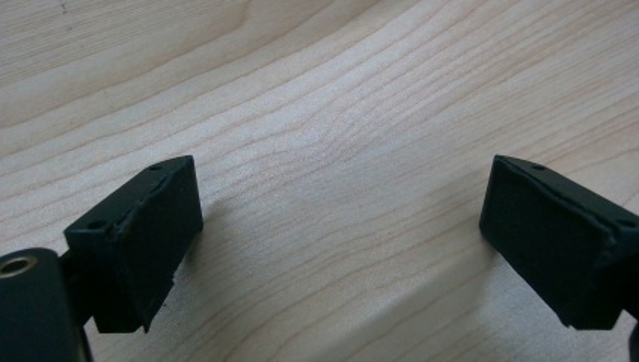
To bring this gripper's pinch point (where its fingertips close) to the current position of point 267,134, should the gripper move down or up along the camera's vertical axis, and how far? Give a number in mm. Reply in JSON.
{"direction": "up", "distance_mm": 18}

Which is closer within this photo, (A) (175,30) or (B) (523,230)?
(B) (523,230)

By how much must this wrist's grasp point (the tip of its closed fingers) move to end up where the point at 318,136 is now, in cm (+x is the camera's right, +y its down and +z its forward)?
(-1.0, -1.8, 0.5)

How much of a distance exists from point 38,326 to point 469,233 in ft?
0.346

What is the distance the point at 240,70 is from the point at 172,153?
0.041 meters

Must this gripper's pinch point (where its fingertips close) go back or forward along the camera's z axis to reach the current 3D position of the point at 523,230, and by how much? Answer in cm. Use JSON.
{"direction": "back", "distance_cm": 3.3}

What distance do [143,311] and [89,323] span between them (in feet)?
0.102

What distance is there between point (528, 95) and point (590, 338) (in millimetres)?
84

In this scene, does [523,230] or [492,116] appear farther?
[492,116]

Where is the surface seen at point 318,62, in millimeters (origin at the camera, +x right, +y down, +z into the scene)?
(0, -47, 129)

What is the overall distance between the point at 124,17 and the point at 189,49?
1.35 inches

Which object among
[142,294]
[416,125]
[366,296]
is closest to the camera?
[142,294]

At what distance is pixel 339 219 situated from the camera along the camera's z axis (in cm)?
10.5

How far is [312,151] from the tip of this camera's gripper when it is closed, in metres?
0.018

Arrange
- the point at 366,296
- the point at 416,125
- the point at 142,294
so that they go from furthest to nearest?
the point at 416,125 → the point at 366,296 → the point at 142,294

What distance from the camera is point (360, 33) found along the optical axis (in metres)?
0.135

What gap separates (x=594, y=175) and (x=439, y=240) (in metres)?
0.062

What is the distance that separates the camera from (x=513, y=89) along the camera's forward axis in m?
0.126

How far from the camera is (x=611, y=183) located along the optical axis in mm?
112

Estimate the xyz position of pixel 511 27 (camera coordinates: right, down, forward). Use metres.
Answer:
(0.082, -0.065, 0.138)

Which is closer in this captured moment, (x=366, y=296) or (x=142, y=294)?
(x=142, y=294)

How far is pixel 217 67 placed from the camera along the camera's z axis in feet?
0.416

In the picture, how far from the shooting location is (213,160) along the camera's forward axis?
112mm

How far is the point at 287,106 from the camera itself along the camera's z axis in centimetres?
12.1

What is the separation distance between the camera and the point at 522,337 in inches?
3.66

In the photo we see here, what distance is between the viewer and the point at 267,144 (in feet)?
0.377

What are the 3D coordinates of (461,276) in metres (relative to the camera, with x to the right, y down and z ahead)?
(0.043, 0.029, 0.099)
